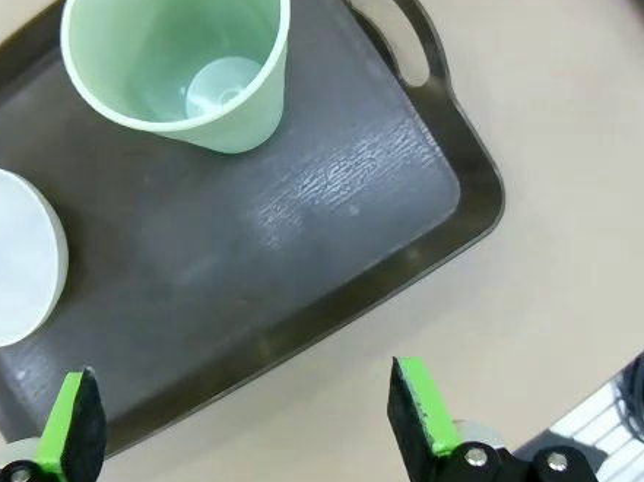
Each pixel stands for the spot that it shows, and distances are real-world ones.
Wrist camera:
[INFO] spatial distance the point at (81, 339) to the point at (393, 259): 22.3 cm
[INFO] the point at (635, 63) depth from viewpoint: 34.5 cm
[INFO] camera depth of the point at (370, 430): 35.5 cm
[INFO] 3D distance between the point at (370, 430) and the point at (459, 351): 8.2 cm
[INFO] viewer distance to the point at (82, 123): 33.6 cm
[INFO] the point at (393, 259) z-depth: 34.1 cm
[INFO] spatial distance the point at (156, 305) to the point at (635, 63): 39.8 cm
